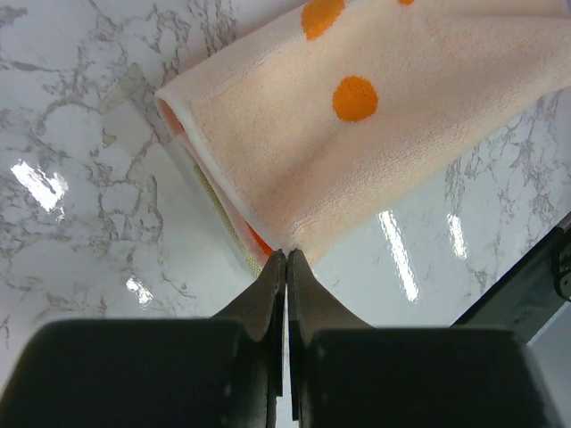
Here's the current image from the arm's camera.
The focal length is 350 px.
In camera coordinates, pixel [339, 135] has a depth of 18 centimeters.
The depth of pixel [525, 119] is 29 centimeters.
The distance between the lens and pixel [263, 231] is 15 centimeters.
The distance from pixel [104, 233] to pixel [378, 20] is 18 centimeters.
